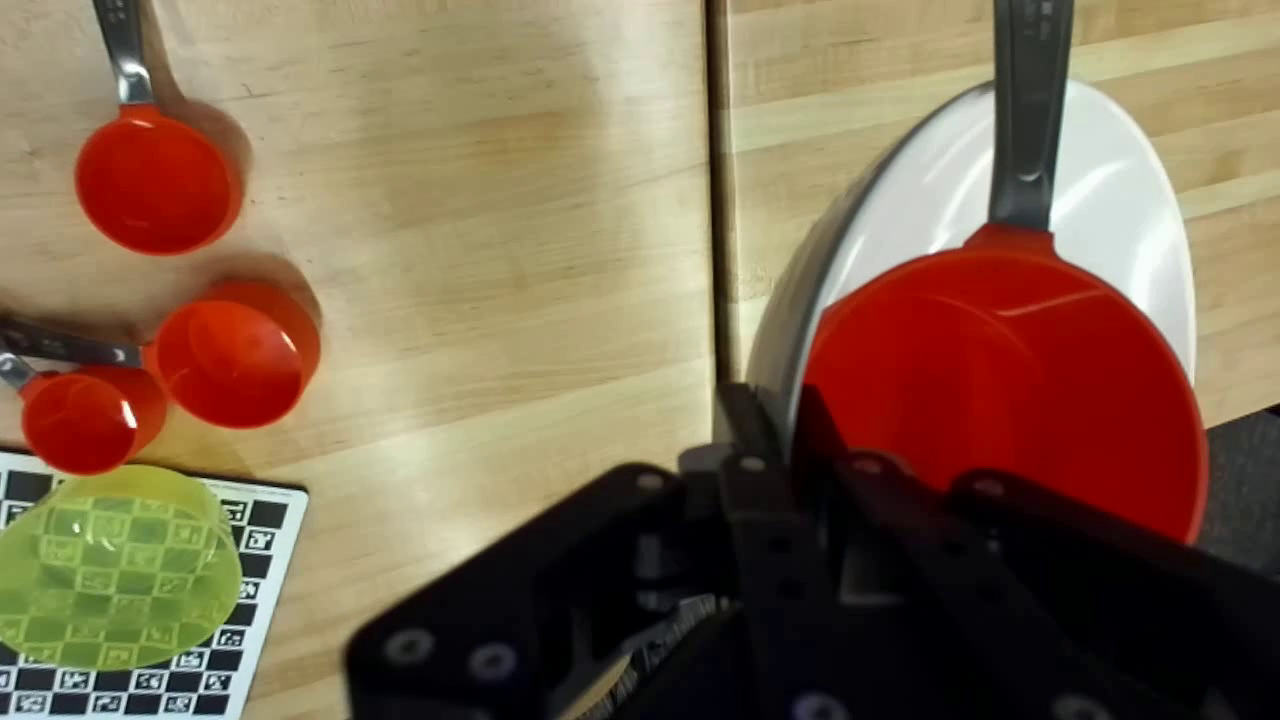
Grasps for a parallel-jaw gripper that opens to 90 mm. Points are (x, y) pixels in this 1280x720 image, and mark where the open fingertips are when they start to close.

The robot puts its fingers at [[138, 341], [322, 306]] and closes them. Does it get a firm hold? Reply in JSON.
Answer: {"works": true}

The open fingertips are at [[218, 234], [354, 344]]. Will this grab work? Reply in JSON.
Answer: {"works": false, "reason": "slips"}

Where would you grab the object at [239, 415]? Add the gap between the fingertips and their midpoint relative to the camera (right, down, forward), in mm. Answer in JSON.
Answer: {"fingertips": [[146, 311], [328, 356]], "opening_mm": 90, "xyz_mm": [-219, -15, 401]}

